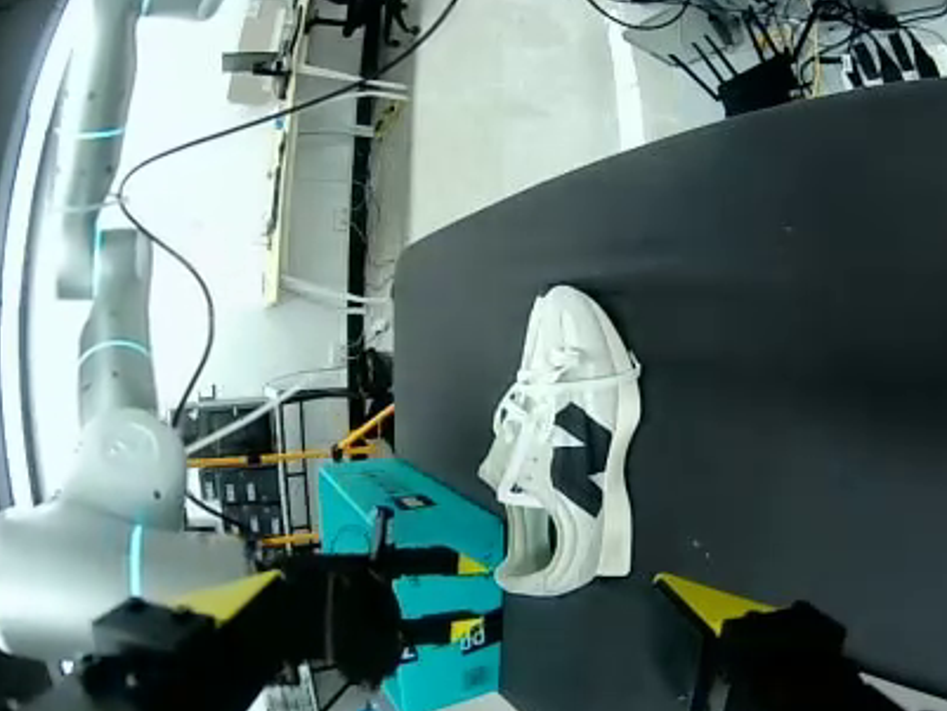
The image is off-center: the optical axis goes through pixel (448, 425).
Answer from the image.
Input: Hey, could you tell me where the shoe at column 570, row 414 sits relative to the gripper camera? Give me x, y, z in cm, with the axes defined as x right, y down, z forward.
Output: (9.3, 0.5, 42.2)
